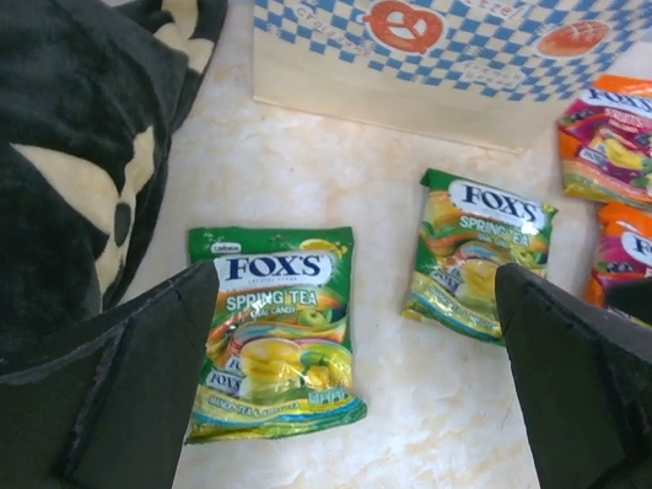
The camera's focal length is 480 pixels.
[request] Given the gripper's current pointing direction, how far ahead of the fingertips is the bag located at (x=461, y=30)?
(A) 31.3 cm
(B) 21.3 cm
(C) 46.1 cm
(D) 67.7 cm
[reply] (B)
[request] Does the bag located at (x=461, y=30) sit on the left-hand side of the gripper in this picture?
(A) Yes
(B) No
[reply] (B)
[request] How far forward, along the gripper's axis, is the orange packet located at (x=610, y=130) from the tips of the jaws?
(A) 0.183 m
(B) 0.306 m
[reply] (B)
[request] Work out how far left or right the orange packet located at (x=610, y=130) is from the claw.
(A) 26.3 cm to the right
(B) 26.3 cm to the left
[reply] (A)
